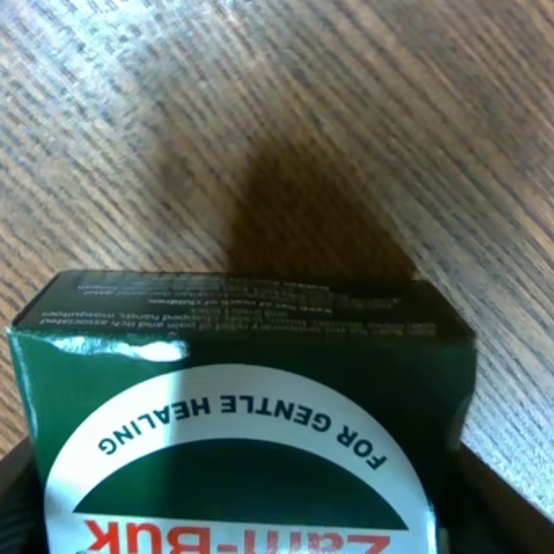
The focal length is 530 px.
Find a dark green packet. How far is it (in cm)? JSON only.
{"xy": [246, 404], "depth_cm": 6.9}
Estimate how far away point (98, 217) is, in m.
0.091
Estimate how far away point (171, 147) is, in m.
0.088
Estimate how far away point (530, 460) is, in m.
0.110
